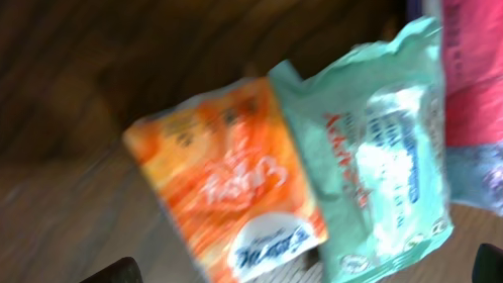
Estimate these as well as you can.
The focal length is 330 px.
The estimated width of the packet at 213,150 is 5.0 centimetres.
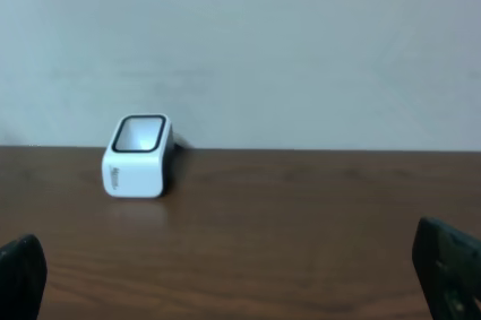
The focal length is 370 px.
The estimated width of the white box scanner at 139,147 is 9.1 centimetres.
